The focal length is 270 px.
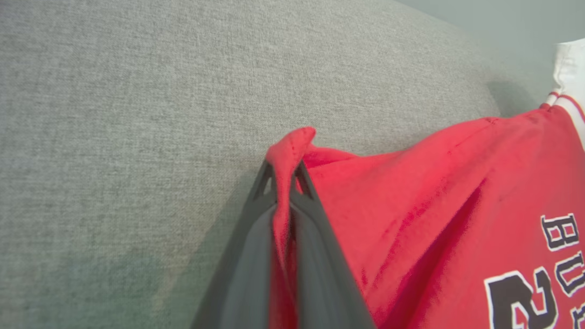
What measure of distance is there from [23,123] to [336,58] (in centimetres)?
16.2

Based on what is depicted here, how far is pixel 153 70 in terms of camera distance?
4.52 inches

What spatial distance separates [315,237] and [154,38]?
119 millimetres

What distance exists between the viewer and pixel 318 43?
0.550 ft

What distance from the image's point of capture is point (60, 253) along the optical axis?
0.269 feet

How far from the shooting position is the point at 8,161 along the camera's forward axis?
81 millimetres

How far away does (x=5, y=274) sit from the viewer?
74 mm

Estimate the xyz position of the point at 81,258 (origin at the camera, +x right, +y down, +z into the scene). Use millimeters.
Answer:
(-71, 32, 84)

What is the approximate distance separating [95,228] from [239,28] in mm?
120

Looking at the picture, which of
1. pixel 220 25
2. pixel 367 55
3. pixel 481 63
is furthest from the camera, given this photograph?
pixel 481 63

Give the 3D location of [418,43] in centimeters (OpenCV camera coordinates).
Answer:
(11.5, -11.1, 24.2)

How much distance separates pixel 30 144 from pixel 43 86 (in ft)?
0.079

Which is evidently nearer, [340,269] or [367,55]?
[340,269]

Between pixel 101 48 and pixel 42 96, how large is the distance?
0.032 meters

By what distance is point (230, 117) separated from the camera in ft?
0.405

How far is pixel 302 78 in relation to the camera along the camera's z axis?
15.0 centimetres

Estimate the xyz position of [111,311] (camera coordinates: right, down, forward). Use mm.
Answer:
(-60, 49, 84)

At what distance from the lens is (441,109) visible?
0.213 m

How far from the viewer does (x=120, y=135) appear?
0.100m

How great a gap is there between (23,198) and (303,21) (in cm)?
16.9

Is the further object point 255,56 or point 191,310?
point 255,56

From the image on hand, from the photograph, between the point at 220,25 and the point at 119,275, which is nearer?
the point at 119,275

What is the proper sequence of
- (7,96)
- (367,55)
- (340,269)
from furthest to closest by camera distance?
(367,55)
(7,96)
(340,269)
